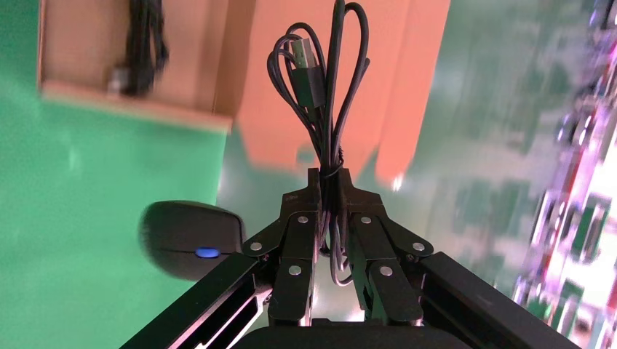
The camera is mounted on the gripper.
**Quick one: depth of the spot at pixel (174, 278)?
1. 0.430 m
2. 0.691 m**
1

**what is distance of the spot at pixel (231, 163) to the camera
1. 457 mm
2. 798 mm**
1

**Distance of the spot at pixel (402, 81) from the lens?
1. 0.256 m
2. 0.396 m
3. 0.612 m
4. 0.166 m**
2

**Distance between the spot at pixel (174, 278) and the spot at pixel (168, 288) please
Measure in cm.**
1.5 cm

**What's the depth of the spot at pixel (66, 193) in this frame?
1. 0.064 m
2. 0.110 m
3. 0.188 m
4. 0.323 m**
4

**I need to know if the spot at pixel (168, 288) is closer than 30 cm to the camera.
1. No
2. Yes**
1

